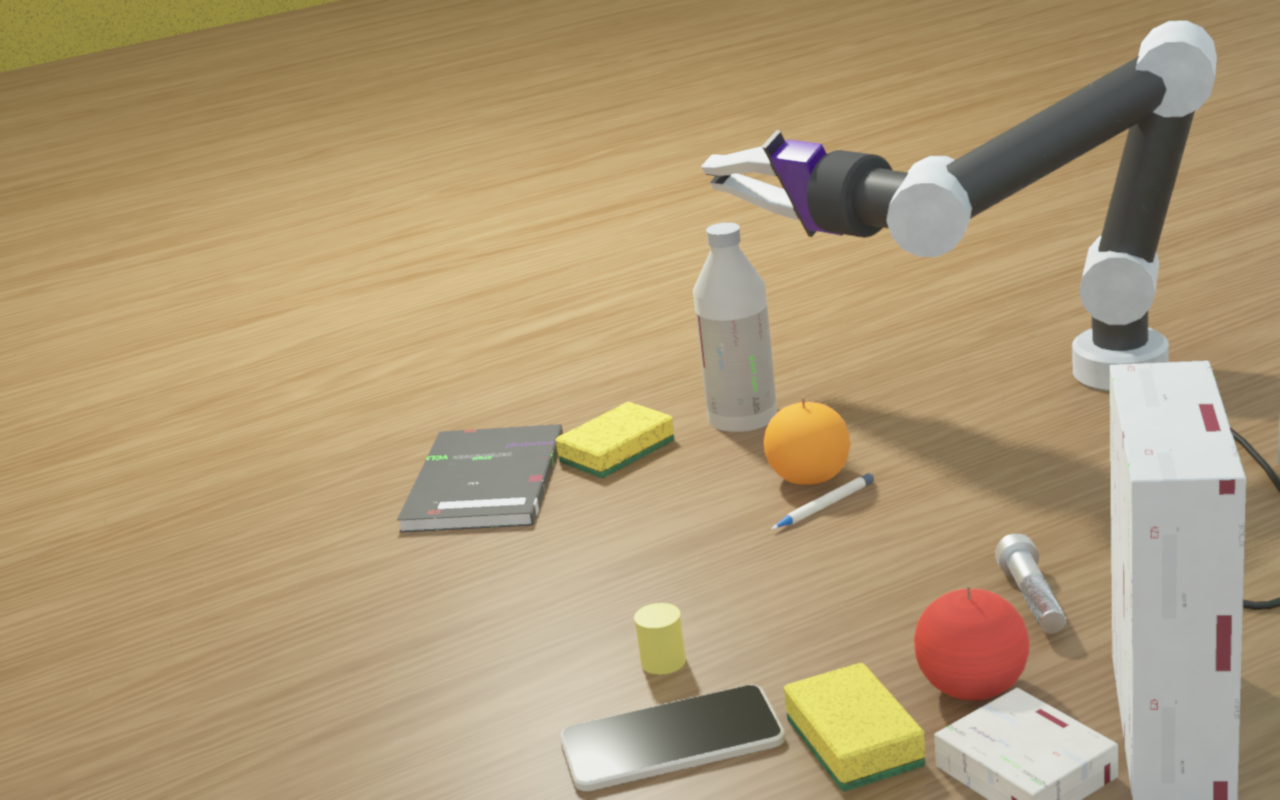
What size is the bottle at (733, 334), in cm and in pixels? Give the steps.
Real size ≈ 19.5 cm
Edge pixels: (722, 223), (744, 430)
Size in pixels = √((744 - 722)² + (430 - 223)²) = 208 px
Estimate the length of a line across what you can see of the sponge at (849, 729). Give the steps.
Real size ≈ 6.6 cm
Edge pixels: (815, 756), (892, 697)
Size in pixels = √((892 - 815)² + (756 - 697)²) = 97 px
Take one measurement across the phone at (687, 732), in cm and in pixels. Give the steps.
Real size ≈ 14.5 cm
Edge pixels: (567, 761), (774, 712)
Size in pixels = √((774 - 567)² + (761 - 712)²) = 213 px
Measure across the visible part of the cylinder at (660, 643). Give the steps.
Real size ≈ 5.0 cm
Edge pixels: (655, 604), (664, 673)
Size in pixels = √((664 - 655)² + (673 - 604)²) = 70 px
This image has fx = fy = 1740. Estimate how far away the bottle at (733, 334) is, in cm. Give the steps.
Distance from the camera = focal length · real size / size in pixels = 1740 · 19.5 / 208 = 163.1 cm
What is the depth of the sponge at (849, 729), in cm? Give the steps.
Distance from the camera = focal length · real size / size in pixels = 1740 · 6.6 / 97 = 118.4 cm
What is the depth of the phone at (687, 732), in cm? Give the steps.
Distance from the camera = focal length · real size / size in pixels = 1740 · 14.5 / 213 = 118.5 cm
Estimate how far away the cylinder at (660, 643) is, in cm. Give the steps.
Distance from the camera = focal length · real size / size in pixels = 1740 · 5.0 / 70 = 124.3 cm
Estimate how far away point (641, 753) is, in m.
1.173
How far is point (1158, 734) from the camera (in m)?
1.056
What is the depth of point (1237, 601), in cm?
100.9
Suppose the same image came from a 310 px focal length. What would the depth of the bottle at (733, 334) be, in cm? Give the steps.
Distance from the camera = focal length · real size / size in pixels = 310 · 19.5 / 208 = 29.1 cm
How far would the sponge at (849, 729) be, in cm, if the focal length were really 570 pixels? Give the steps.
Distance from the camera = focal length · real size / size in pixels = 570 · 6.6 / 97 = 38.8 cm
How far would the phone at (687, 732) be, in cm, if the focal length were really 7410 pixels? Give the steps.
Distance from the camera = focal length · real size / size in pixels = 7410 · 14.5 / 213 = 504.4 cm
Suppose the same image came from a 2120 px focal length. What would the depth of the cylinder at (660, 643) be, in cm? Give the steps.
Distance from the camera = focal length · real size / size in pixels = 2120 · 5.0 / 70 = 151.4 cm
